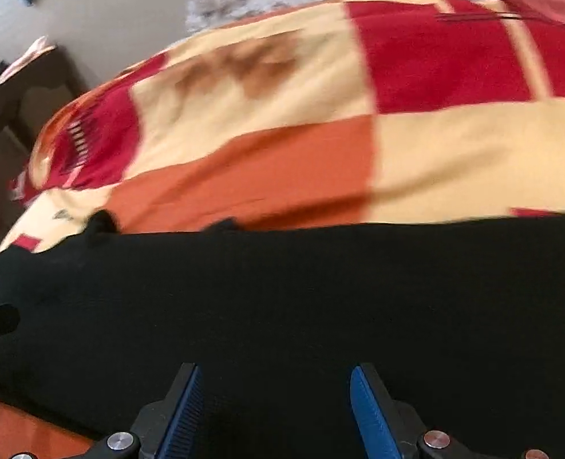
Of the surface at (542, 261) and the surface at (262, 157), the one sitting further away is the surface at (262, 157).
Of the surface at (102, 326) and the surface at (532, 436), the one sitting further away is the surface at (102, 326).
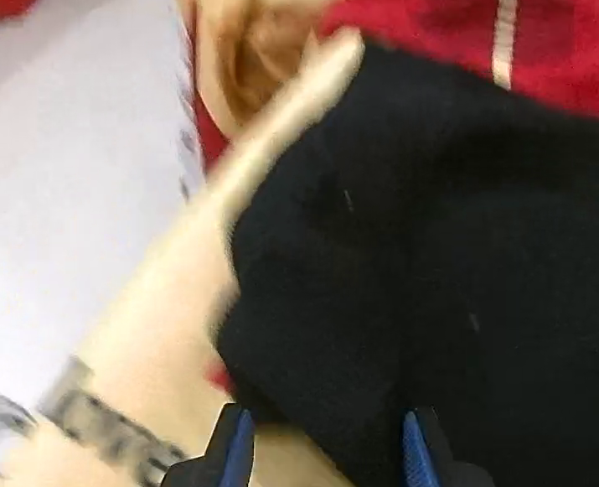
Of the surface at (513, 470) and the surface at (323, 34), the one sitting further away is the surface at (323, 34).
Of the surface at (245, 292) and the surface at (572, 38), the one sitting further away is the surface at (572, 38).
